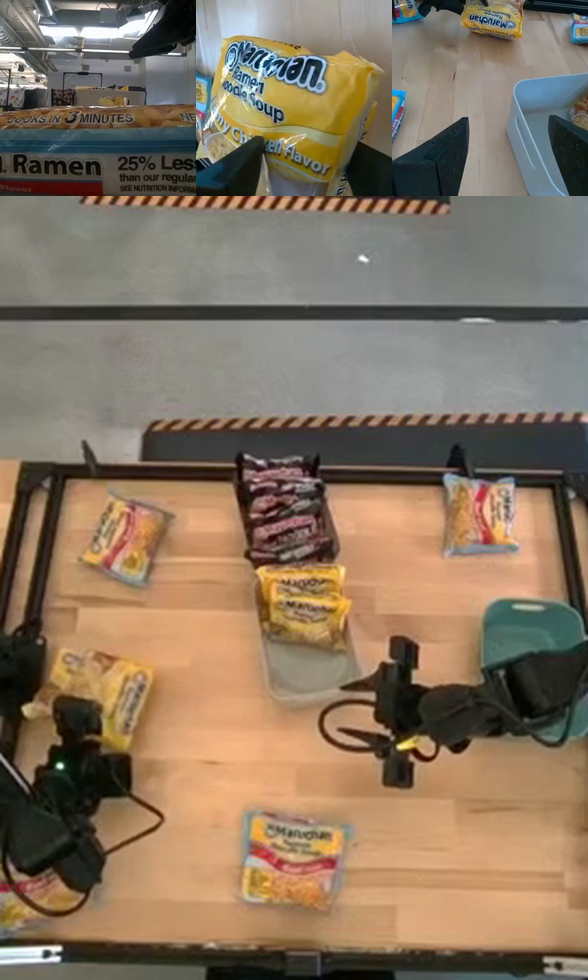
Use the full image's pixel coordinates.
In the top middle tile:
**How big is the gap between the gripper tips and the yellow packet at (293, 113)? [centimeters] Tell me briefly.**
Straight-line range from the fingertips to the yellow packet at (293, 113): 3.5 centimeters.

